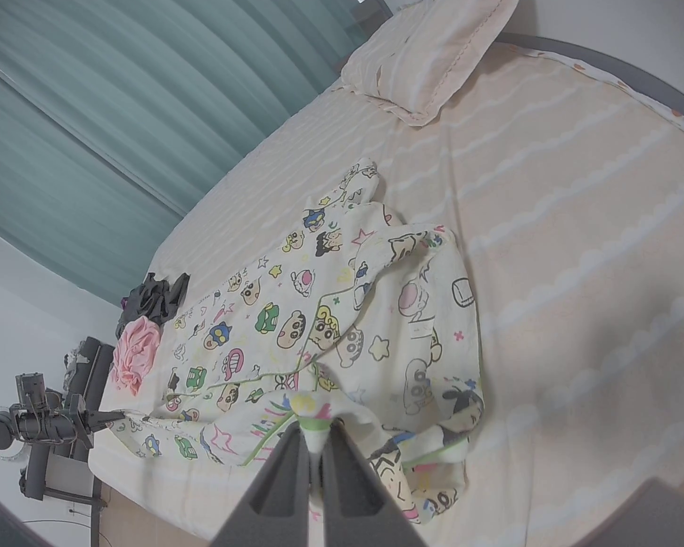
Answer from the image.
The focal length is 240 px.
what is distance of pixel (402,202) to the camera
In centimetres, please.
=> ~31.5cm
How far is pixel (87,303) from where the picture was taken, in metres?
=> ~1.634m
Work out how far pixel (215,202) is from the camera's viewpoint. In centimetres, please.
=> ~100.7cm
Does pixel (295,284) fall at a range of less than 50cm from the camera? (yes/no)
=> Yes
